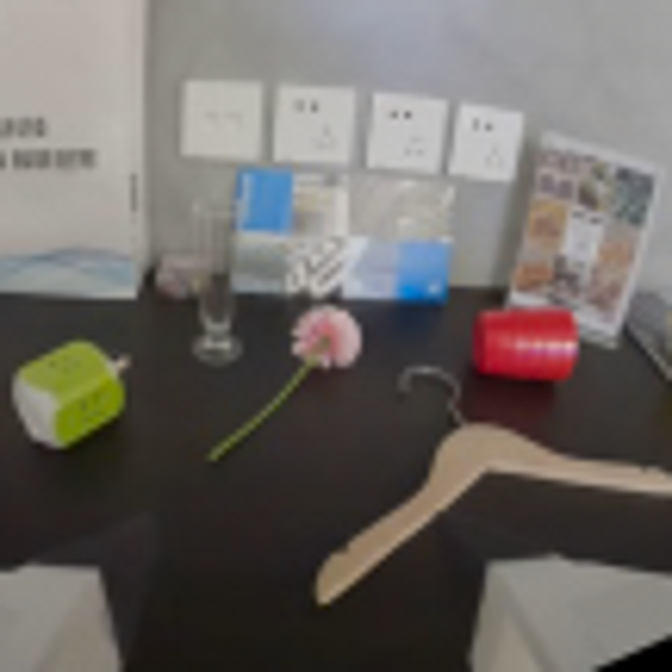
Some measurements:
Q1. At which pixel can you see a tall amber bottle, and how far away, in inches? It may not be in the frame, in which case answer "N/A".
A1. N/A

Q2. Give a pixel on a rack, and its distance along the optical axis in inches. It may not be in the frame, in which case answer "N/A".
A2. N/A

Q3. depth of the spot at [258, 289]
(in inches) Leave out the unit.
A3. 23.9

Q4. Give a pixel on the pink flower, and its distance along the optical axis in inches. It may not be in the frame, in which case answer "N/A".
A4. [314, 345], 19.7 inches

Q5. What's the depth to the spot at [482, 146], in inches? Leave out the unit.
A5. 23.0

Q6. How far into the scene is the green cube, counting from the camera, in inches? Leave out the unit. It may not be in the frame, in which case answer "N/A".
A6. 13.6

